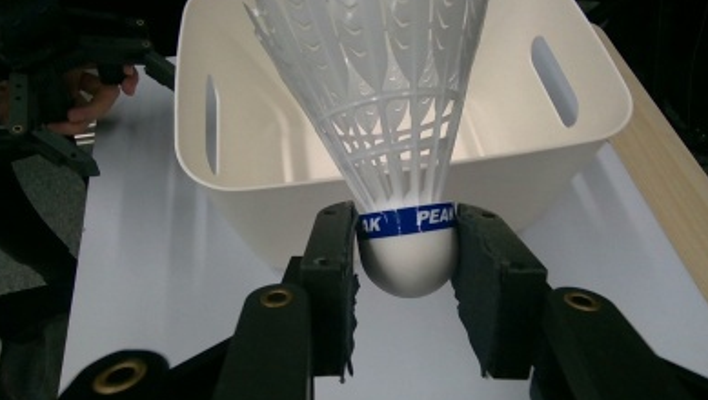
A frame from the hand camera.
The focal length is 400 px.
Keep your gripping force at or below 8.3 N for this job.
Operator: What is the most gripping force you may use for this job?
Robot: You may use at most 8.3 N.
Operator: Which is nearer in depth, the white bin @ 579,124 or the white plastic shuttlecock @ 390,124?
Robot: the white plastic shuttlecock
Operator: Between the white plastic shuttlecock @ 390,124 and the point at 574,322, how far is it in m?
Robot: 0.050 m
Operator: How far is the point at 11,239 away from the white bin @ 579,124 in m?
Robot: 0.632 m
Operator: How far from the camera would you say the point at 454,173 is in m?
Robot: 0.218 m
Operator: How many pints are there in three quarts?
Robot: Six pints
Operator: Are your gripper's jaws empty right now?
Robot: No, they aren't.
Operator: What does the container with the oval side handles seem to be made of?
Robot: Plastic
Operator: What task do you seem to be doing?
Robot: Putting a shuttlecock in a bin
